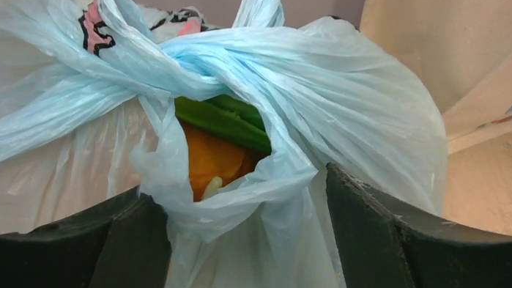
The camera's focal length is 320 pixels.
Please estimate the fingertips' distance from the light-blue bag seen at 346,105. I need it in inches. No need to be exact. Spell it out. two inches
